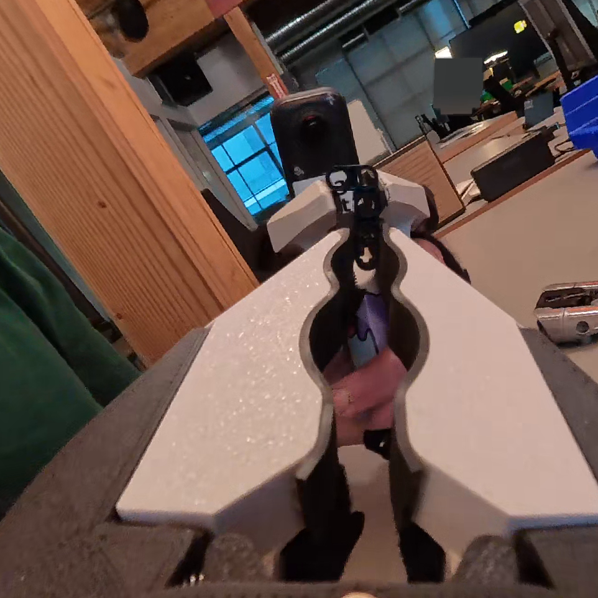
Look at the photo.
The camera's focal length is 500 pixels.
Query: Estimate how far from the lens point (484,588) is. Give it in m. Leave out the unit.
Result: 0.051
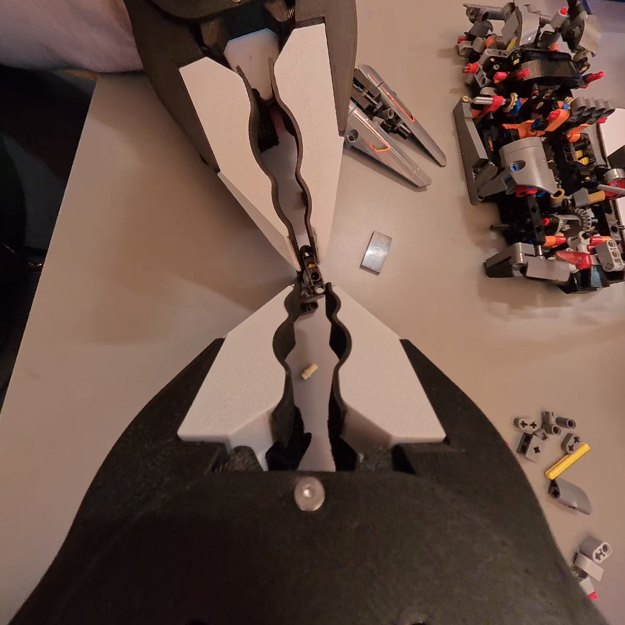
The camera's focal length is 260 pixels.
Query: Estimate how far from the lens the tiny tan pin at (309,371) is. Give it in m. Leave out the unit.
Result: 0.176
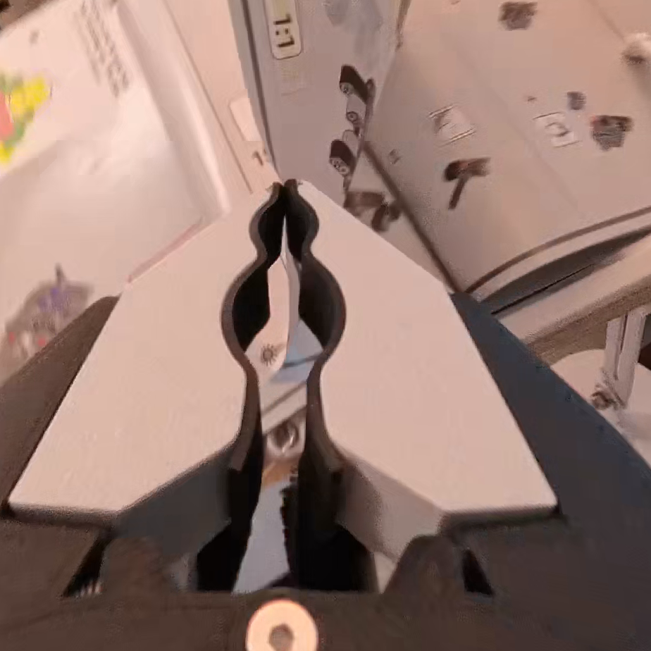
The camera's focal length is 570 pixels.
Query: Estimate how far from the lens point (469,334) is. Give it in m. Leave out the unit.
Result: 0.090
